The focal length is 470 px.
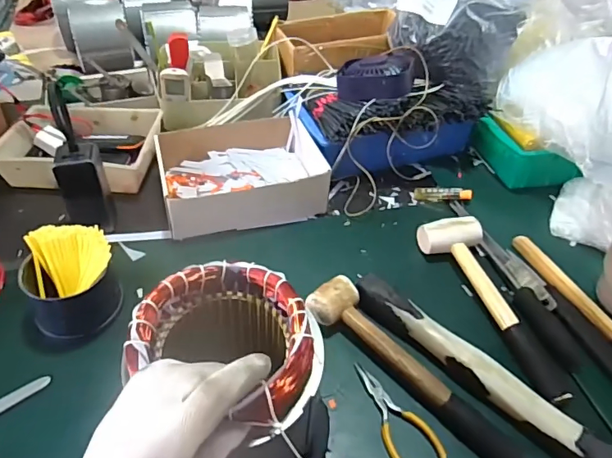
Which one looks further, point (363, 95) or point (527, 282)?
point (363, 95)

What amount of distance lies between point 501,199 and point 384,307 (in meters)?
0.344

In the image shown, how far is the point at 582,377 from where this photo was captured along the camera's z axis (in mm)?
536

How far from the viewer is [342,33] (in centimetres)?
99.8

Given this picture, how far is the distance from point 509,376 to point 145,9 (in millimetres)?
937

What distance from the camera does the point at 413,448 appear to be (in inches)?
18.58

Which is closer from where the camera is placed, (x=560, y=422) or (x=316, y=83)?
(x=560, y=422)

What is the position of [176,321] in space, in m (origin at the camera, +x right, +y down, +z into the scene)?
(-0.111, 0.079, 0.397)

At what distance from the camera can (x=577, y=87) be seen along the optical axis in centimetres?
70.3

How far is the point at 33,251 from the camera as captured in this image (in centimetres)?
53.0

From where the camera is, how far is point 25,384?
499mm

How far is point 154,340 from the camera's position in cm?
36.6

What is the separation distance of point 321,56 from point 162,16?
348mm

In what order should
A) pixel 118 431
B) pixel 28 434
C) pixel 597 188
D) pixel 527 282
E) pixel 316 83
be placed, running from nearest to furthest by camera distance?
pixel 118 431
pixel 28 434
pixel 527 282
pixel 597 188
pixel 316 83

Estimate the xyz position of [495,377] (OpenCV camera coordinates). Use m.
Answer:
(0.196, 0.153, 0.502)

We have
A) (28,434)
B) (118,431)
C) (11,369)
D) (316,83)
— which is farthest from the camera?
(316,83)

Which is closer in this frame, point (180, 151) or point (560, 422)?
point (560, 422)

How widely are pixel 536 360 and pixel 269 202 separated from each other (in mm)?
388

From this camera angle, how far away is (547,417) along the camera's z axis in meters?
0.476

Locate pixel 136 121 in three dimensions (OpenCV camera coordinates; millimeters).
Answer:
(-308, -195, 820)

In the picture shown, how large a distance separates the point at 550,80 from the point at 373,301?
47.9 centimetres

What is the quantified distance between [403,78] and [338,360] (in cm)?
44.2

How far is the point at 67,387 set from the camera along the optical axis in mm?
495
